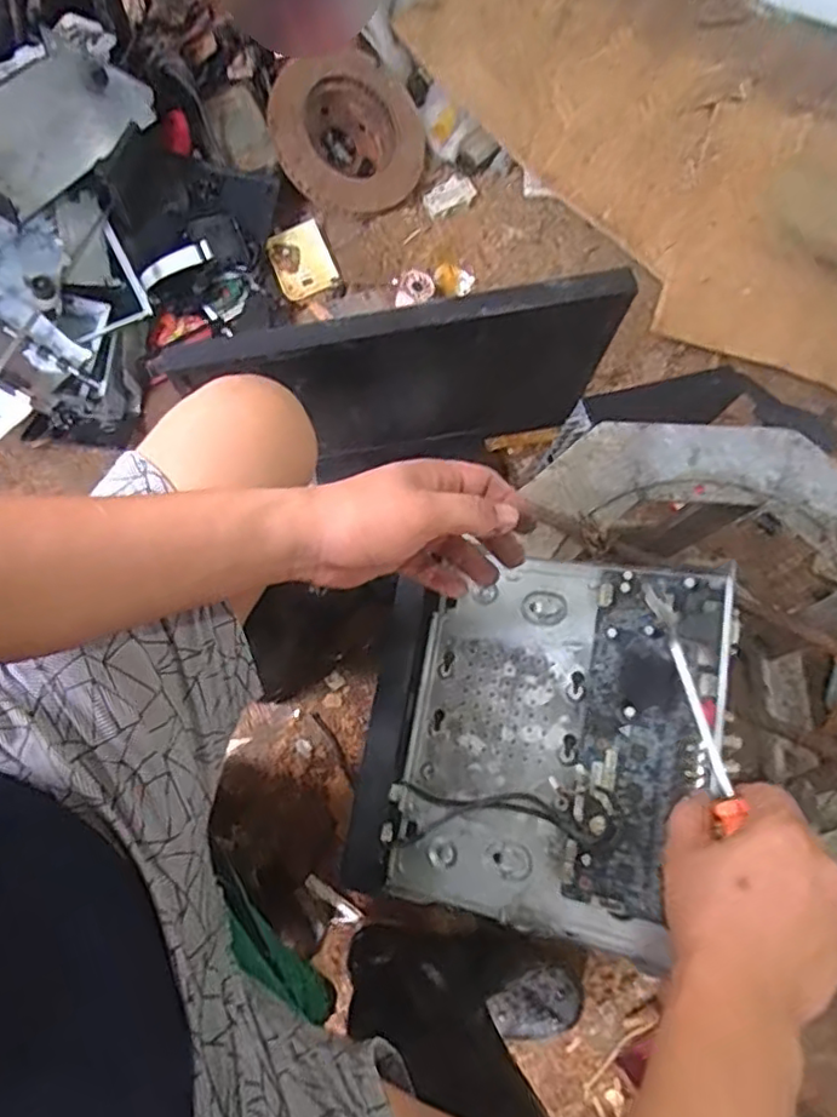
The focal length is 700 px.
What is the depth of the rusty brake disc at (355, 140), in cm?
108.8
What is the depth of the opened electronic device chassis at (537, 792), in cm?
48.3
